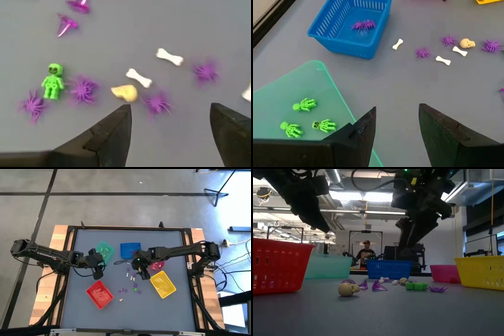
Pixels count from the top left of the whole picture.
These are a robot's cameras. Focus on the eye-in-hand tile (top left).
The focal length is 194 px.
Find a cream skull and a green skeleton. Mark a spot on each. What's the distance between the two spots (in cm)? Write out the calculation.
Cream skull: pixel (124, 92), depth ≈ 18.1 cm
Green skeleton: pixel (52, 82), depth ≈ 18.4 cm
Offset in the image plane ≈ 6.9 cm
Depth offset = 18.4 - 18.1 = 0.3 cm
Distance = √(offset in the image plane² + depth offset²) = √(6.9² + 0.3²) = 6.9 cm
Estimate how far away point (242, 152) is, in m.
0.074
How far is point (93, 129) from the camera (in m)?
0.073
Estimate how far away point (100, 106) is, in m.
0.190
